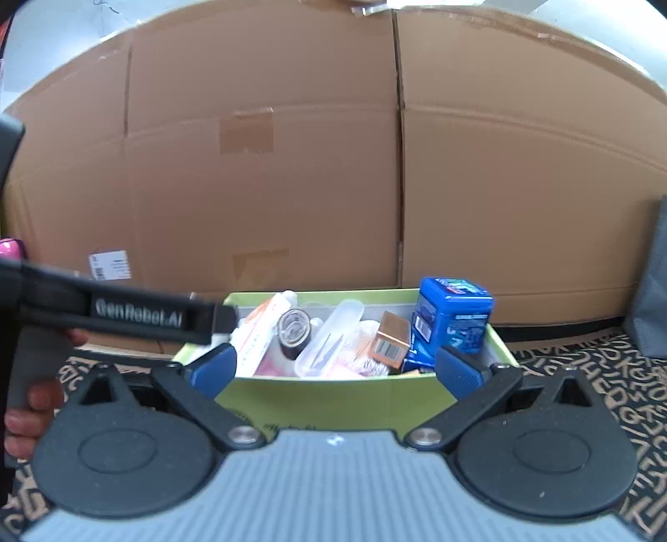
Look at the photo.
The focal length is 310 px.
1. What's the 3D distance the spot at (181, 198) to the spot at (220, 107)?
(a) 117 mm (b) 75 mm
a
2. Estimate the distance between the camera and the spot at (571, 193).
(a) 1348 mm (b) 517 mm (c) 320 mm (d) 835 mm
c
3. Guess how far the spot at (462, 192) is from the lens.
(a) 326 mm (b) 198 mm
a
